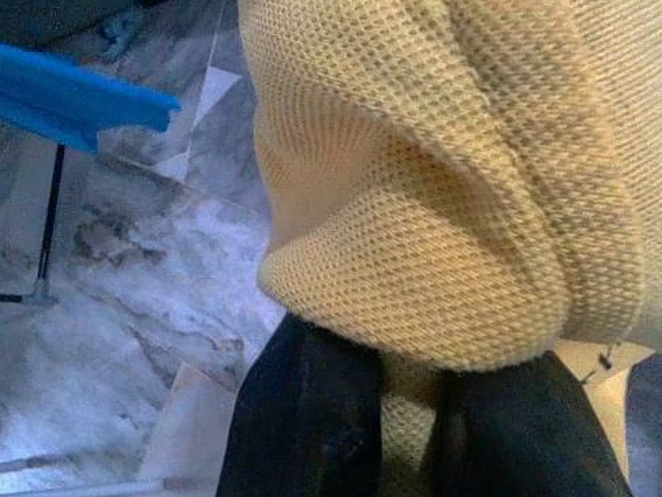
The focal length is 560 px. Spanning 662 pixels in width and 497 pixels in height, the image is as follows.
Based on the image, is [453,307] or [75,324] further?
[75,324]

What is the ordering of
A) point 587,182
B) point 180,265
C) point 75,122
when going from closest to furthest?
point 587,182 < point 75,122 < point 180,265

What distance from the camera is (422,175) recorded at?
0.201ft

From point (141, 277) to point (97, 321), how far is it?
0.472ft

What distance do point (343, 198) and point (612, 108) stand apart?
0.107 ft

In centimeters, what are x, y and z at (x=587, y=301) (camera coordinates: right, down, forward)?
(2.9, 0.6, 6.1)

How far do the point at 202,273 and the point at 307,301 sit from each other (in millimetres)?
996

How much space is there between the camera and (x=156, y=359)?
1052mm

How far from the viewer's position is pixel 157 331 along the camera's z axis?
3.493 feet

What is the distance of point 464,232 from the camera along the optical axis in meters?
0.060

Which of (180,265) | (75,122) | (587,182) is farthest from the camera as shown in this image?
(180,265)

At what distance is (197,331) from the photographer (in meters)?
1.018

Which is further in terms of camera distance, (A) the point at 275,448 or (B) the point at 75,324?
(B) the point at 75,324

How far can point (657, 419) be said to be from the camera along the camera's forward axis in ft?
2.197

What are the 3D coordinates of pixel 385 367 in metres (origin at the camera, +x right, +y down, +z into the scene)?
(0.007, 0.014, 0.067)

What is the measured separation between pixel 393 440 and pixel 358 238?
0.026m

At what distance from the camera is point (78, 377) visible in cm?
115.3

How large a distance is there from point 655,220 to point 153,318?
1089mm

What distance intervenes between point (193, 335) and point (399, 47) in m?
1.009

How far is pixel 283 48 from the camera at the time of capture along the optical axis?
0.067 metres

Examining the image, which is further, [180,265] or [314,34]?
[180,265]

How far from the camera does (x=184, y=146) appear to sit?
3.683 feet

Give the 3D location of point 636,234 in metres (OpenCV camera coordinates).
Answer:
(0.034, -0.002, 0.059)
